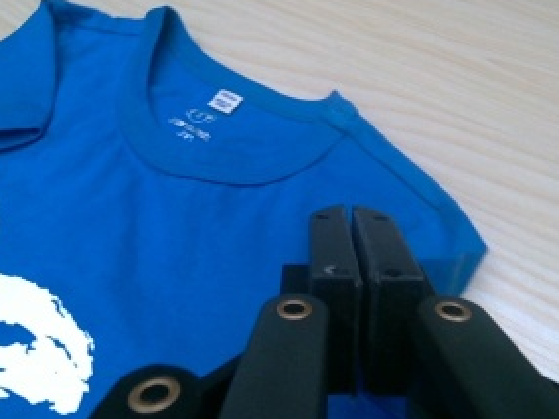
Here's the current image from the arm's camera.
**Question:** Give me the range from the camera to the spot at (439, 232). Use metres.
**Answer:** 0.170

**Question:** Give me the range from the camera to the spot at (372, 157). Use metres.
**Answer:** 0.196

**Question:** Give me the range from the camera to the spot at (455, 271). Use metres.
**Answer:** 0.158

**Question:** Give me the range from the camera to the spot at (194, 2). Use metres.
**Answer:** 0.290

**Question:** Give me the range from the camera to the spot at (202, 236). Use metres.
**Answer:** 0.176

